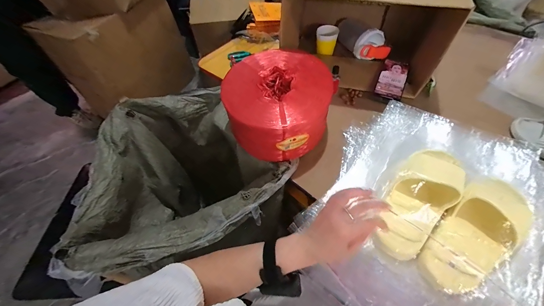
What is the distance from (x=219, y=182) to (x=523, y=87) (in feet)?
3.224

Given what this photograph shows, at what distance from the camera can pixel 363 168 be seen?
0.501 metres

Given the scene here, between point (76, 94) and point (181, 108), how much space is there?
1438 millimetres

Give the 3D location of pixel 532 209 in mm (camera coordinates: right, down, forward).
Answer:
(481, 105, 427)

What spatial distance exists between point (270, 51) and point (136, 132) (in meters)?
0.438

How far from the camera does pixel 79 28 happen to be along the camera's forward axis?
1010 mm

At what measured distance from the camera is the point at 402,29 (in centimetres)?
75.0

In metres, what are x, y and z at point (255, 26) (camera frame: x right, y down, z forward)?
(-0.062, -0.488, 0.893)

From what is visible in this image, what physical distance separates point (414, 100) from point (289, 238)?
537 millimetres

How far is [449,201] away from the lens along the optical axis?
40.5 centimetres

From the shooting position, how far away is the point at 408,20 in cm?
73.1

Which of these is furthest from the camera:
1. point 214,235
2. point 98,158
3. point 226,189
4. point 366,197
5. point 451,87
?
point 226,189

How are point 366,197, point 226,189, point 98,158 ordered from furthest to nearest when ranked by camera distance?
1. point 226,189
2. point 98,158
3. point 366,197

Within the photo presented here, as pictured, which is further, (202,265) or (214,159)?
(214,159)

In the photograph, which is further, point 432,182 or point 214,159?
point 214,159

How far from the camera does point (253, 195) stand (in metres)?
0.532

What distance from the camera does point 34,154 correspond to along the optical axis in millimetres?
1531

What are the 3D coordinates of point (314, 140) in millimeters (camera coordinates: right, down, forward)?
(104, -31, 559)

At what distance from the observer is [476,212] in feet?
1.286

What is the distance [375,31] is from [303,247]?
0.670 meters

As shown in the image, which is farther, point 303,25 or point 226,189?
point 226,189

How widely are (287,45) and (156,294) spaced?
2.145 ft

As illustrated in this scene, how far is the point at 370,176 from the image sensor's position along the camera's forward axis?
0.487m
